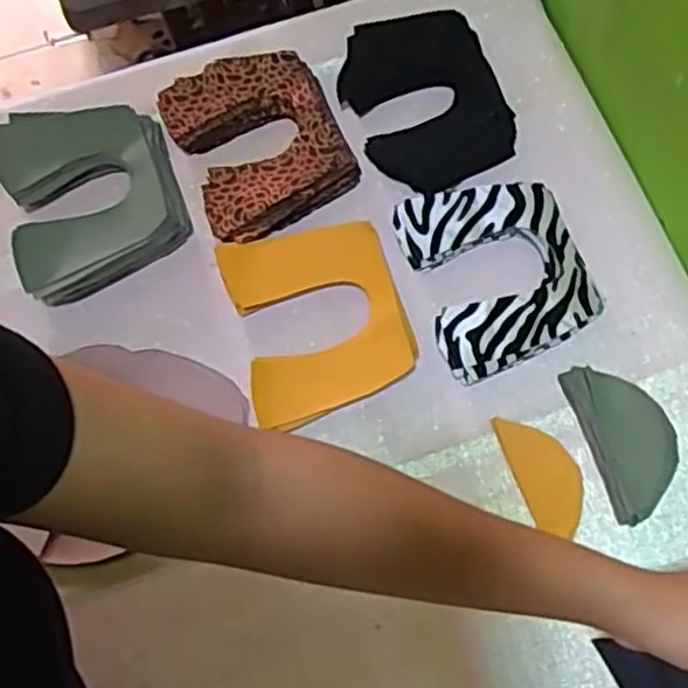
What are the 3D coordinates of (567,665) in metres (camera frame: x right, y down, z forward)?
(0.152, 0.219, 0.534)

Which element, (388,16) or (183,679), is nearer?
(183,679)

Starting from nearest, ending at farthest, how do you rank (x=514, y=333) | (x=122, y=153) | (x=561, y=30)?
1. (x=514, y=333)
2. (x=122, y=153)
3. (x=561, y=30)

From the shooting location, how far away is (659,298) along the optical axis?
2.071 ft

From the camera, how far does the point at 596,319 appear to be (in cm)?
62.0

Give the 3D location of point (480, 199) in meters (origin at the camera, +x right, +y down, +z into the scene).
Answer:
(0.111, -0.117, 0.640)

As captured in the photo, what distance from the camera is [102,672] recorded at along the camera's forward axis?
0.553 meters

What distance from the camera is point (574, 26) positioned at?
0.708m

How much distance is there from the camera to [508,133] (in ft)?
2.209

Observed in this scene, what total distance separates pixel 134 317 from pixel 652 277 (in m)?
0.423

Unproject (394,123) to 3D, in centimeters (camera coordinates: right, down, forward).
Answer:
(4.4, -19.3, 69.8)

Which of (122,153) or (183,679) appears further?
(122,153)

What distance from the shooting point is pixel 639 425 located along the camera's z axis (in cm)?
57.4

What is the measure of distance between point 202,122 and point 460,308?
0.280 metres

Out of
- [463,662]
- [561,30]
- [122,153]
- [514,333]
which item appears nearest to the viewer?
[463,662]

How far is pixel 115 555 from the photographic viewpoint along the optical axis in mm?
582

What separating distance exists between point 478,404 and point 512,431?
0.107ft

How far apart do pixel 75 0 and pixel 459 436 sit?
0.542 metres

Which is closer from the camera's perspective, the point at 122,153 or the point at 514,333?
the point at 514,333

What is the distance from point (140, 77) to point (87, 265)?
0.646 feet

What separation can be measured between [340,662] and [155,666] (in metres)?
0.129

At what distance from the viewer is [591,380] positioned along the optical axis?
591 millimetres

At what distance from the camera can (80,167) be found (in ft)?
2.223
